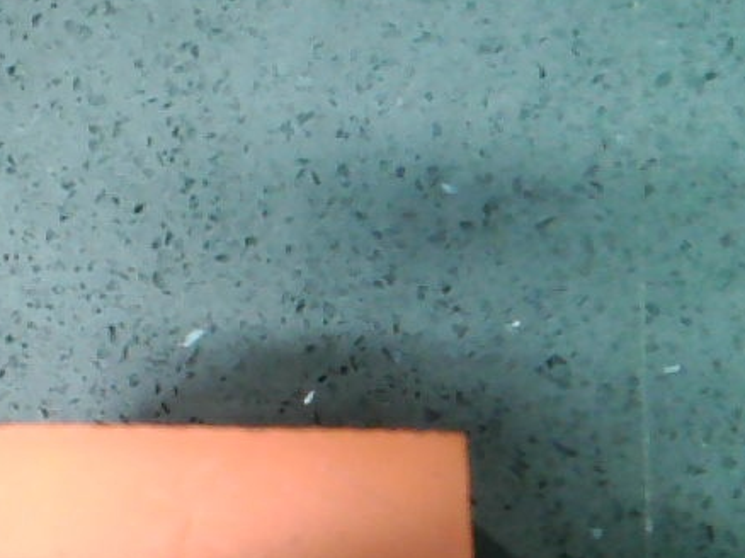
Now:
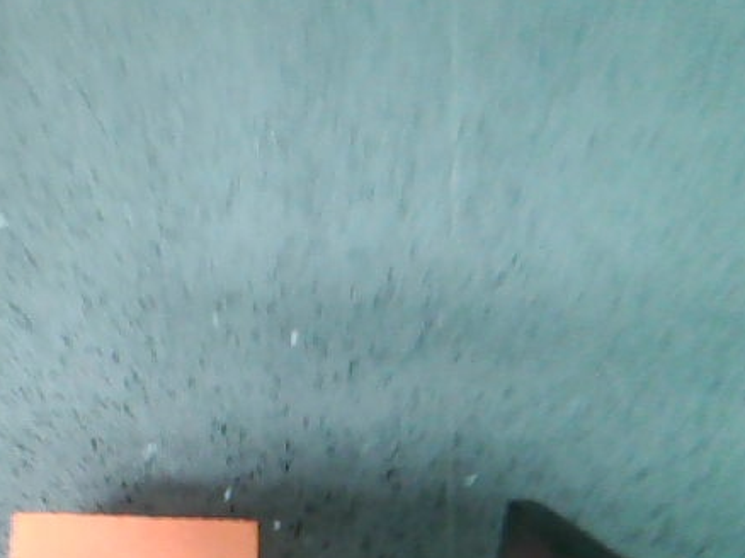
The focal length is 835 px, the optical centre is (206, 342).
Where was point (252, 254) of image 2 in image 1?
[334, 52]
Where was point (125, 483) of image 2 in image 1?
[159, 387]
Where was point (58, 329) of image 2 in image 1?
[56, 170]
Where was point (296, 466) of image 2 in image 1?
[410, 356]
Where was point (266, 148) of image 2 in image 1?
out of view
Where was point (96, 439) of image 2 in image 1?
[115, 326]
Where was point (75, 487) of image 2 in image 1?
[88, 393]
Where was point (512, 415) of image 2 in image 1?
[735, 273]
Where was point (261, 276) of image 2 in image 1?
[347, 84]
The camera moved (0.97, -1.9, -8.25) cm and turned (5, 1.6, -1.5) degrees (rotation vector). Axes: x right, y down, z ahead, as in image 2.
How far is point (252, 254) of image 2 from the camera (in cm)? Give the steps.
Match in image 1: (334, 52)
Lens distortion: small
With the camera's turn undone = (334, 52) rotated by (-5, -1.6, 1.5) degrees = (314, 135)
Parallax in y = 135 - 254 = -119 px
Pixels from centre = 135 - 342 = -207 px
Depth = (focal length * move down - pixels from centre * move ahead) / parallax = (835 * (-1.9) - (-207) * (-8.25)) / (-119) = (-1586.5 - 1707.75) / (-119) = -3294.25 / (-119) = 27.7 cm
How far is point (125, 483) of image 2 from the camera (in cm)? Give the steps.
Match in image 1: (159, 387)
Lens distortion: small
With the camera's turn undone = (159, 387) rotated by (-5, -1.6, 1.5) degrees = (133, 459)
Parallax in y = 459 - 483 = -24 px
Pixels from centre = 459 - 342 = 117 px
Depth = (focal length * move down - pixels from centre * move ahead) / parallax = (835 * (-1.9) - 117 * (-8.25)) / (-24) = (-1586.5 - (-965.25)) / (-24) = -621.25 / (-24) = 25.9 cm
